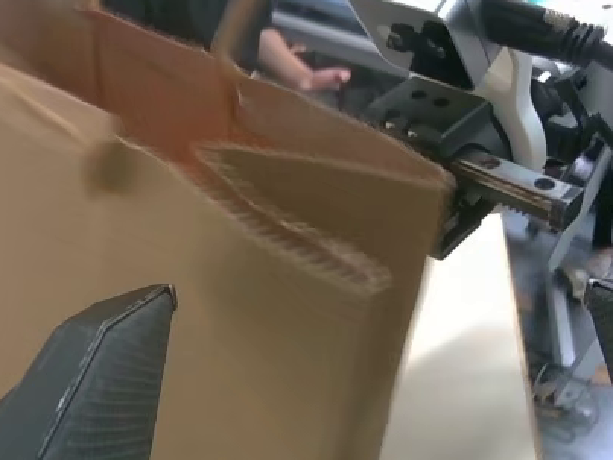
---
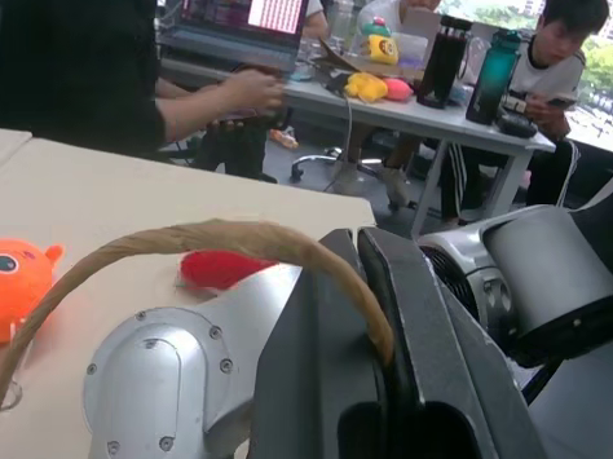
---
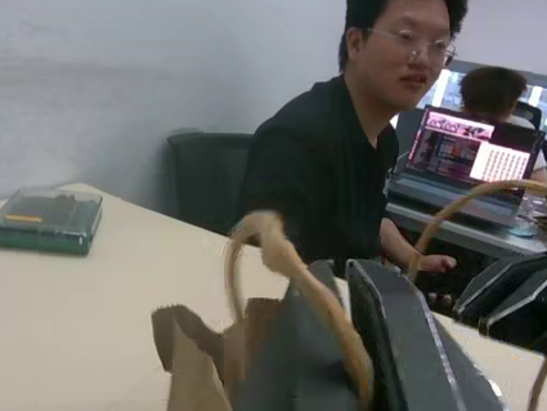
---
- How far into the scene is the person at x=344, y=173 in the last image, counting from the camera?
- Approximately 91.7 cm.
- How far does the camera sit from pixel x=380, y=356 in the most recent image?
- It's about 6.4 cm away.
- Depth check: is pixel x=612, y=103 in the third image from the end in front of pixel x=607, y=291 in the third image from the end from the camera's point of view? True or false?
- False
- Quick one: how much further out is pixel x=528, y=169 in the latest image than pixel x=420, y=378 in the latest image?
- Something like 129.7 cm.
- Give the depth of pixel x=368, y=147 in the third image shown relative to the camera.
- It's roughly 94.7 cm from the lens.
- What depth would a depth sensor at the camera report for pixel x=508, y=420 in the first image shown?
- 33.6 cm from the camera.
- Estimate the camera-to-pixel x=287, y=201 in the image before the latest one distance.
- The camera is 67.9 cm from pixel x=287, y=201 in the image before the latest one.
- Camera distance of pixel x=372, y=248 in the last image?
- Depth: 100.7 cm.
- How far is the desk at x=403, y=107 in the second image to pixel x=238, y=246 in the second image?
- I'd say 128.8 cm.
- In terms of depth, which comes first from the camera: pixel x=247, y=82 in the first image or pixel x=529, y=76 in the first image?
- Pixel x=247, y=82 in the first image, it seems.
